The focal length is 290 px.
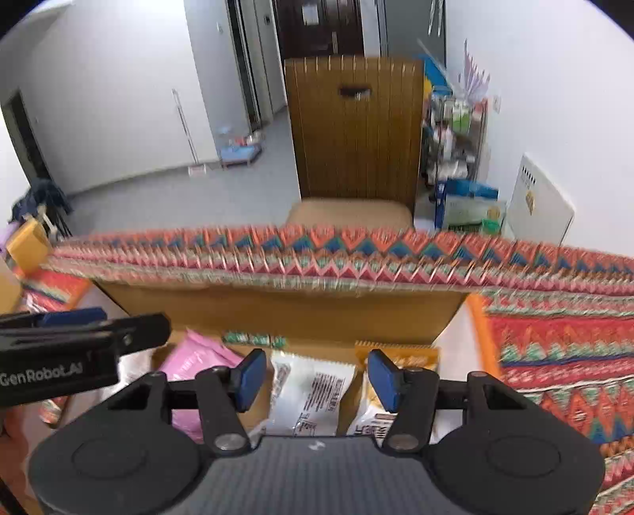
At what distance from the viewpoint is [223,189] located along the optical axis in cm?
204.6

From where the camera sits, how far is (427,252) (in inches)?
11.53

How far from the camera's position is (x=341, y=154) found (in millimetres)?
791

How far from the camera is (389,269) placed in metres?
0.281

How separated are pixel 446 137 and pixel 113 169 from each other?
3.139 meters

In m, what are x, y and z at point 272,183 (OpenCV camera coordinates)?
(-0.336, -0.742, 2.016)

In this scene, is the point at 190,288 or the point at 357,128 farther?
the point at 357,128

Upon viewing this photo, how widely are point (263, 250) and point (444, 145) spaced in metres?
1.540

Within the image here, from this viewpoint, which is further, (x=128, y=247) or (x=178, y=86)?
(x=178, y=86)

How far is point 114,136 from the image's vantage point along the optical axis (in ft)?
7.012

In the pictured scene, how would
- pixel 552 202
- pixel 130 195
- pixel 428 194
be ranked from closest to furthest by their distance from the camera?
pixel 552 202
pixel 428 194
pixel 130 195

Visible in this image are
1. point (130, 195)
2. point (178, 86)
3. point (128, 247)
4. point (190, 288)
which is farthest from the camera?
point (130, 195)

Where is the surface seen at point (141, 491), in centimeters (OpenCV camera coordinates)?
(-3.1, 3.6, 3.5)

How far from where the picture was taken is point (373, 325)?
19.9 centimetres

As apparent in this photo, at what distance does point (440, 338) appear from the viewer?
7.94 inches

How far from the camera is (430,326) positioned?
0.195 m

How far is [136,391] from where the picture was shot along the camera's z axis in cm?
7.1

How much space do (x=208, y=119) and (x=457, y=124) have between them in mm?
1915

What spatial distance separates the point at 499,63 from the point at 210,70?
7.213 ft

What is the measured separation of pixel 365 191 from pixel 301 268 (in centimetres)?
64.2

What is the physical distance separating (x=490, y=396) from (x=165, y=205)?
2408 mm

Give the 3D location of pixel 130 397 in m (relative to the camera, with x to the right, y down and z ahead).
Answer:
(-0.055, 0.032, 0.068)

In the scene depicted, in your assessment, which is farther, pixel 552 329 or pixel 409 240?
pixel 409 240
